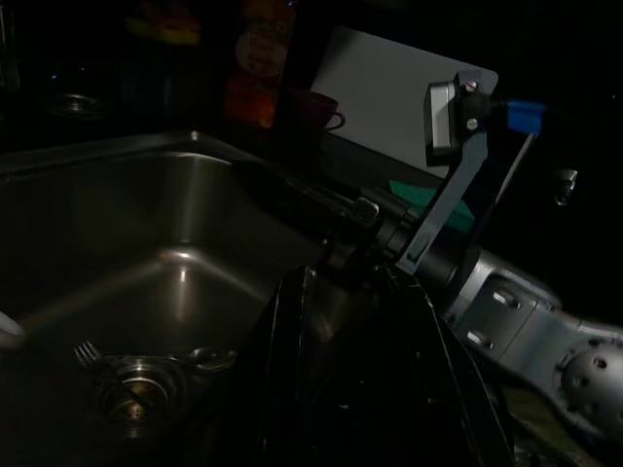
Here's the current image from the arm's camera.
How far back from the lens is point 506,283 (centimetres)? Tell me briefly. Roughly 17.9 cm.
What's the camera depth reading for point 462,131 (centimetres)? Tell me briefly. Depth: 19.4 cm.
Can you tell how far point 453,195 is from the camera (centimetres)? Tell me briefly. It's about 19.9 cm away.
